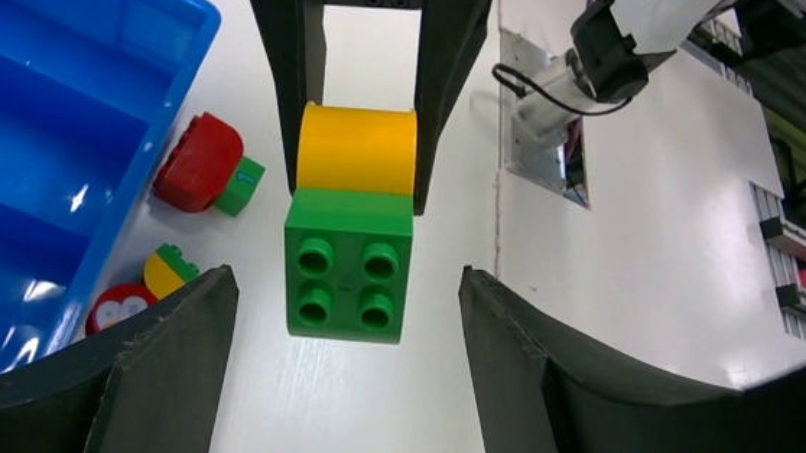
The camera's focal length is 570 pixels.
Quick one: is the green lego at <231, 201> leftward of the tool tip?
yes
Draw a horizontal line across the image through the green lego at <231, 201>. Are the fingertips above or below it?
below
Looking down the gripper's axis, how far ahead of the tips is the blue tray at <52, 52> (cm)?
approximately 25.6 cm
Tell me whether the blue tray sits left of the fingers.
yes
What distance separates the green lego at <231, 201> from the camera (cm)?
approximately 40.2 cm
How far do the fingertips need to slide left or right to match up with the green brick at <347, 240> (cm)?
0.1 cm right
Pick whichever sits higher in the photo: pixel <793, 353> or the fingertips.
the fingertips
